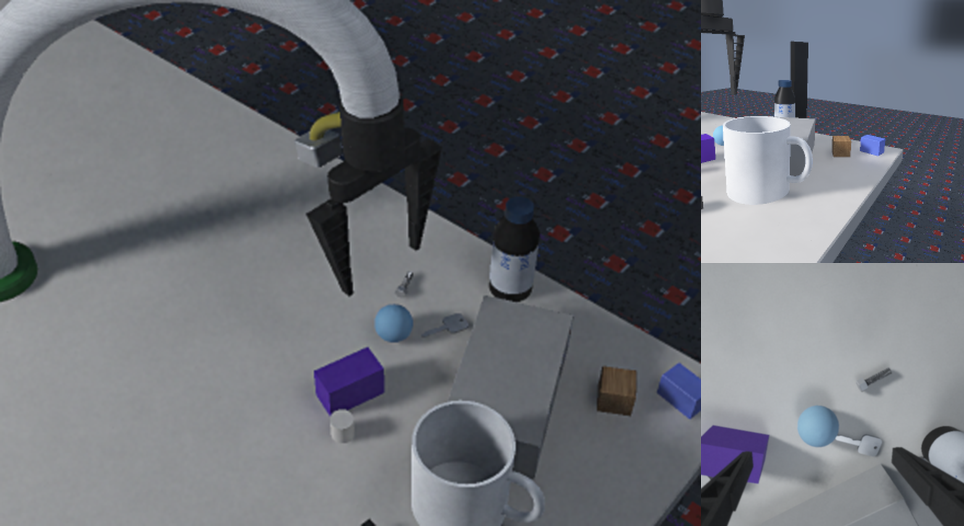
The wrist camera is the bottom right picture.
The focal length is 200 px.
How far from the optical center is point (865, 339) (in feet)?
0.714

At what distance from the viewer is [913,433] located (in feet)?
0.834

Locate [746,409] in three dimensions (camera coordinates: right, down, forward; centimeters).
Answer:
(-9.5, 1.7, 21.4)

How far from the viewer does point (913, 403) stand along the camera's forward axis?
24.4 cm

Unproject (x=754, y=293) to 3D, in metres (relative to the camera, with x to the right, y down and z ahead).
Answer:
(-0.075, -0.097, 0.189)

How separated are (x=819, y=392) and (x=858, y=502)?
124mm

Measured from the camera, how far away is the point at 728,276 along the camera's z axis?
181 millimetres

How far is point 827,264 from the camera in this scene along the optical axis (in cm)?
19.5

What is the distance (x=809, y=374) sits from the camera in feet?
0.711

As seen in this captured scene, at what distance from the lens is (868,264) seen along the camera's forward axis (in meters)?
0.201

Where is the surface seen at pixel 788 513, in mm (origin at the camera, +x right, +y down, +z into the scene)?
(-56, 150, 247)

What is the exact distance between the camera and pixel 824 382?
0.726ft

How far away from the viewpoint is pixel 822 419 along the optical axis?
0.626 ft
